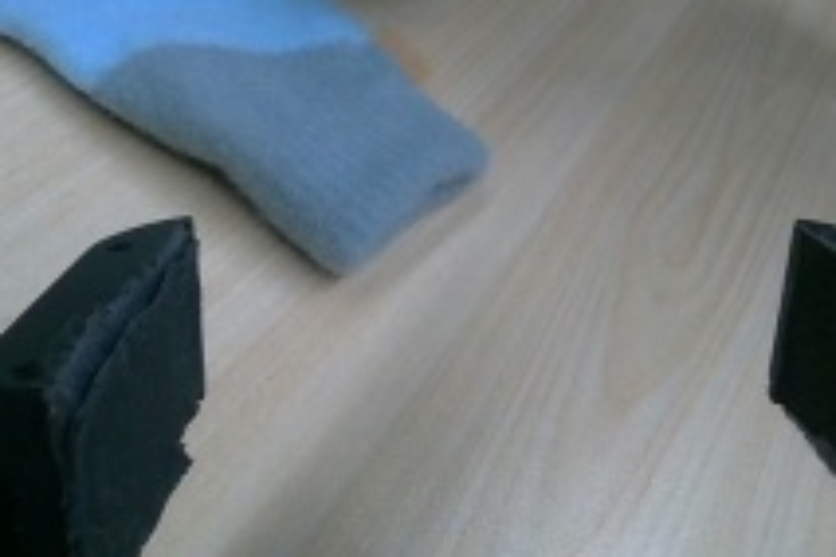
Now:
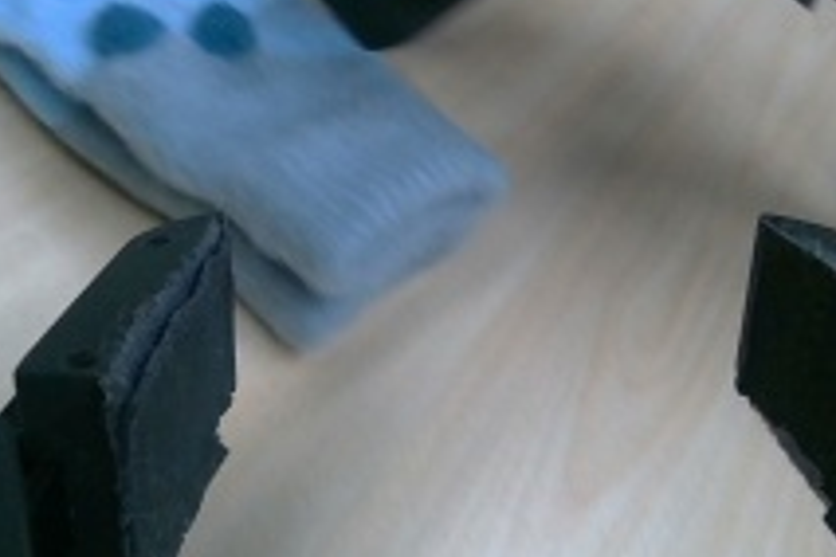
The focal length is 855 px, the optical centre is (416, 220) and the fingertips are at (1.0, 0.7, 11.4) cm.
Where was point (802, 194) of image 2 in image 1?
[828, 102]
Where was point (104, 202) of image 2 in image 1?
[142, 158]
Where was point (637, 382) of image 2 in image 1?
[668, 296]
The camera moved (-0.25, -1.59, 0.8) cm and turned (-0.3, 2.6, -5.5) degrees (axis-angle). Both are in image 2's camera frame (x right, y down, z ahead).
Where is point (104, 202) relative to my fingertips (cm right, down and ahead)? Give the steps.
In image 1: (142, 158)
Lens distortion: small
Without the rotation = (142, 158) rotated by (0.3, -2.6, 5.5) degrees = (106, 124)
Parallax in y = 124 − 202 = -78 px
Pixels from centre = 124 − 220 = -96 px
Depth = (focal length × move down − pixels from centre × move ahead) / parallax = (855 × (-1.59) − (-96) × 0.8) / (-78) = (-1359.45 − (-76.8)) / (-78) = -1282.65 / (-78) = 16.4 cm
Right of the camera = (x − centre x) × depth / focal length = (104 − 416) × 16.4 / 855 = -6.0 cm
Down from the camera = (y − centre y) × depth / focal length = (202 − 220) × 16.4 / 855 = -0.3 cm
From the fingertips = (right, down, depth) − fingertips = (-6.0, -0.3, 16.4) − (1.0, 0.7, 11.4) = (-7.0, -1.0, 5.0) cm
Is that point where the fingertips would close? no
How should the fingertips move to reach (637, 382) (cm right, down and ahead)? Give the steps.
In image 1: (668, 296)
Lens distortion: small
Without the rotation = (668, 296) rotated by (0.3, -2.6, 5.5) degrees = (618, 312)
Parallax in y = 312 − 382 = -70 px
Pixels from centre = 312 − 220 = 92 px
Depth = (focal length × move down − pixels from centre × move ahead) / parallax = (855 × (-1.59) − 92 × 0.8) / (-70) = (-1359.45 − 73.6) / (-70) = -1433.05 / (-70) = 20.5 cm
Right of the camera = (x − centre x) × depth / focal length = (637 − 416) × 20.5 / 855 = 5.3 cm
Down from the camera = (y − centre y) × depth / focal length = (382 − 220) × 20.5 / 855 = 3.9 cm
From the fingertips = (right, down, depth) − fingertips = (5.3, 3.9, 20.5) − (1.0, 0.7, 11.4) = (4.3, 3.2, 9.1) cm
Is that point where the fingertips would close? no
